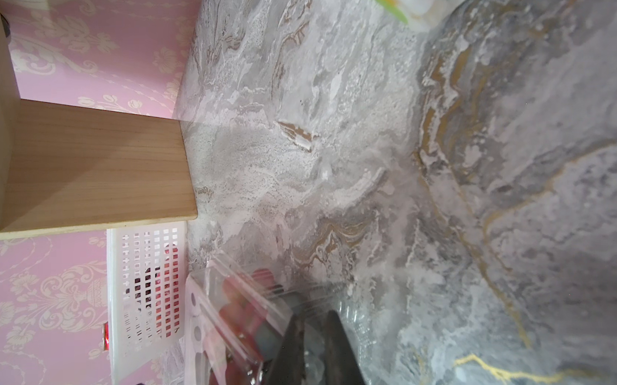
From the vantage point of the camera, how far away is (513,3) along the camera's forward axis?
0.289 feet

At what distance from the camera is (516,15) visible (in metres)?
0.088

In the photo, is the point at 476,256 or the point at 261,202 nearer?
the point at 476,256

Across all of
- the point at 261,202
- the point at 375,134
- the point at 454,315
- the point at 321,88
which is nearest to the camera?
the point at 454,315

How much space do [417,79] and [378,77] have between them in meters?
0.023

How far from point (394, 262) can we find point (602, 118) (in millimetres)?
90

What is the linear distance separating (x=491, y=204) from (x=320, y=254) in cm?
10.6

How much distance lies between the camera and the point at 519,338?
92 mm

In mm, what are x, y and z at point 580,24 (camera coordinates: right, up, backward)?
(86, 49, -76)

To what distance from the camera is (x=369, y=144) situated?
140 millimetres

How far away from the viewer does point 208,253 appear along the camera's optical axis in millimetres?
361

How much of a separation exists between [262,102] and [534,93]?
196 mm

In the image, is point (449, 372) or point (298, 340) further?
point (449, 372)

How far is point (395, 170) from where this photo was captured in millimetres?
128

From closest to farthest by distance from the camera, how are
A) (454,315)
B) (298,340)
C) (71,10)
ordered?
(298,340), (454,315), (71,10)

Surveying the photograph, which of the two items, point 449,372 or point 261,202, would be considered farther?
point 261,202

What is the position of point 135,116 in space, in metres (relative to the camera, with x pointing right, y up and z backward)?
(-0.300, 0.125, -0.433)

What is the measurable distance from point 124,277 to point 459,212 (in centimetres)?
43.2

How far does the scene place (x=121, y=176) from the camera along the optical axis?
0.366 metres

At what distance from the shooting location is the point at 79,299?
703 mm

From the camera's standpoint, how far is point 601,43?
0.073m

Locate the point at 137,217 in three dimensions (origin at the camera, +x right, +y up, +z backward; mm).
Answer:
(-236, -31, -348)

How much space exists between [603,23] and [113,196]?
0.453m
